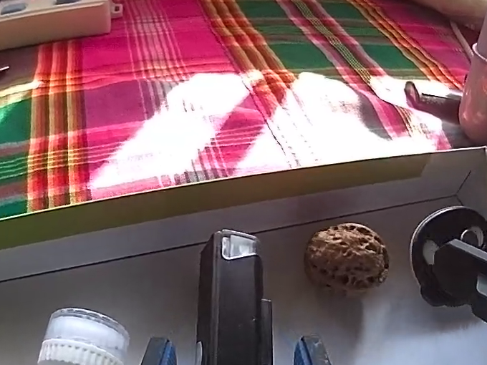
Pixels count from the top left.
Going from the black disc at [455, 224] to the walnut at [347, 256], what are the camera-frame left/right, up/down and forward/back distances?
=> Left: 5.2 cm; down: 1.2 cm; back: 1.5 cm.
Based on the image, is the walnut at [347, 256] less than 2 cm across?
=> No.
